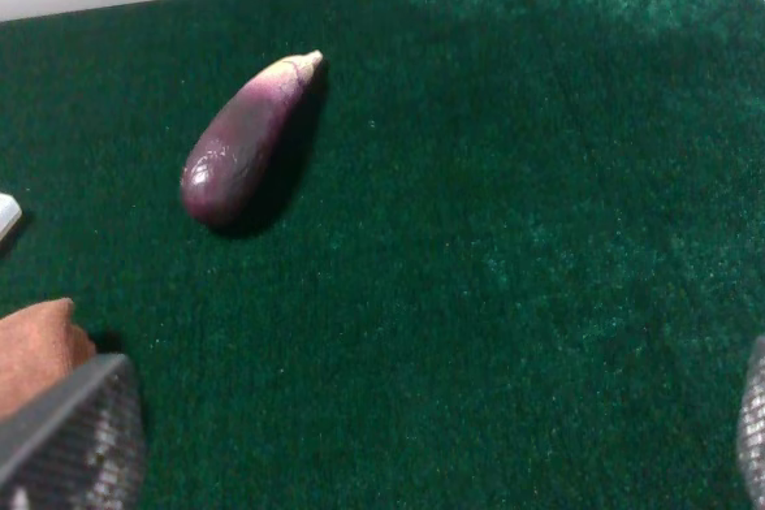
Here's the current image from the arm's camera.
Q1. How far must the jaws travel forward to reach the level of the brown cloth near (44, 346) in cm? No need to be exact.
A1. The fingertips would draw level with the brown cloth near (44, 346) after a forward move of 24 centimeters.

Q2. Does the TCP fall short of the eggplant near (227, 164) after 50 centimeters along its heading?
A2. No

Q3. Looking down from my wrist, is the brown cloth near (44, 346) off to my left?
A3. Yes

Q4. Find the left/right offset of the eggplant near (227, 164) relative to the tips of the gripper. Answer in cm. No need to be exact.
A4. The left-right offset of the eggplant near (227, 164) with respect to the end effector is 12 centimeters to the left.

